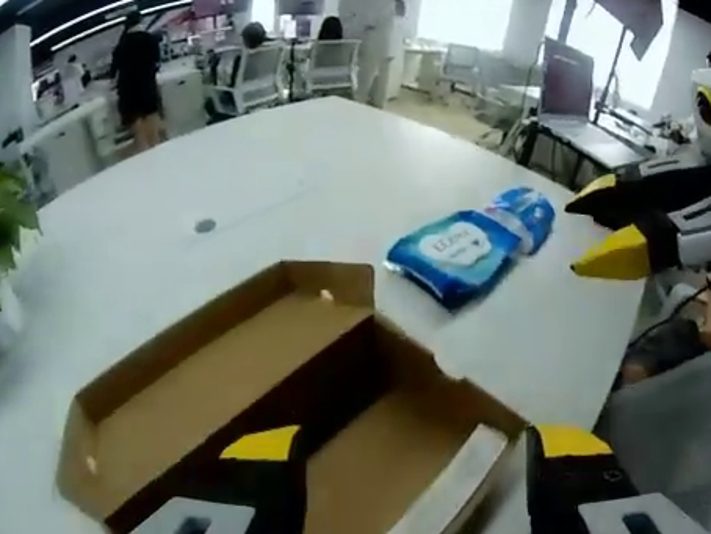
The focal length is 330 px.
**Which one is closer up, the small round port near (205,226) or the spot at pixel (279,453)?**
The spot at pixel (279,453)

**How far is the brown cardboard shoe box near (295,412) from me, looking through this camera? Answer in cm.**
24.7 centimeters

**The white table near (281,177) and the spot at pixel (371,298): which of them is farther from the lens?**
The white table near (281,177)

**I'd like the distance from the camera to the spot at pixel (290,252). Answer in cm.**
46.5 centimeters

